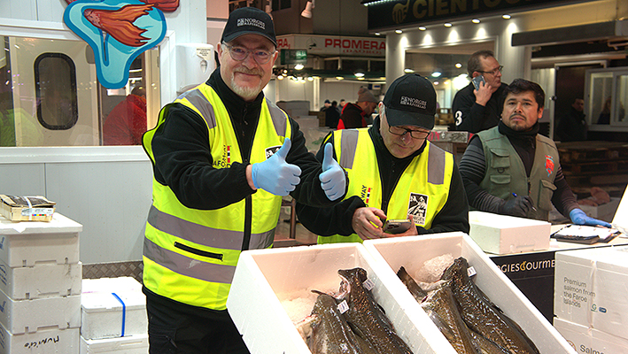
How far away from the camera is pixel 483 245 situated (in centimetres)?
278

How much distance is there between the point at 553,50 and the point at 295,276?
28.8ft

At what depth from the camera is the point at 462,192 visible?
2.33 m

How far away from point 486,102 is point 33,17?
3650 millimetres

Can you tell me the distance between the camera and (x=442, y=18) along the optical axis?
33.2 feet

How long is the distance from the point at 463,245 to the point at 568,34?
6748 millimetres

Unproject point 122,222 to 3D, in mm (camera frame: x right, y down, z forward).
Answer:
(-1604, 382, 4531)

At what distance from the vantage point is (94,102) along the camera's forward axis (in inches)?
174

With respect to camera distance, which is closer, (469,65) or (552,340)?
(552,340)

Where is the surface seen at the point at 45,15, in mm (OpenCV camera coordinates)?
(-2054, -1237, 4137)

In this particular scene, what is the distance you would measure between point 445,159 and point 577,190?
5750 millimetres

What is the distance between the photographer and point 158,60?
4523 millimetres

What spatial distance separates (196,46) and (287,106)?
259 inches

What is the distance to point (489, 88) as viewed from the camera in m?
4.45

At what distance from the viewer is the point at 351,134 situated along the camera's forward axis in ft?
7.85

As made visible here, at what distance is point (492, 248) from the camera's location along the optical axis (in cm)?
273

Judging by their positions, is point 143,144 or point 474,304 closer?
point 474,304

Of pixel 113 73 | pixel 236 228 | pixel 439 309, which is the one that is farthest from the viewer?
pixel 113 73

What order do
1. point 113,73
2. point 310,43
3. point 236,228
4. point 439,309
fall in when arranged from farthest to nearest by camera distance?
point 310,43 > point 113,73 > point 236,228 > point 439,309

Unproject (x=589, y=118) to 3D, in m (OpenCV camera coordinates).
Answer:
(4.47, -0.96, 8.77)

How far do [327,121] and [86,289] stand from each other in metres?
10.5

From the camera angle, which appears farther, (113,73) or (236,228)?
(113,73)

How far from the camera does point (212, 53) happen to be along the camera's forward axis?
459cm
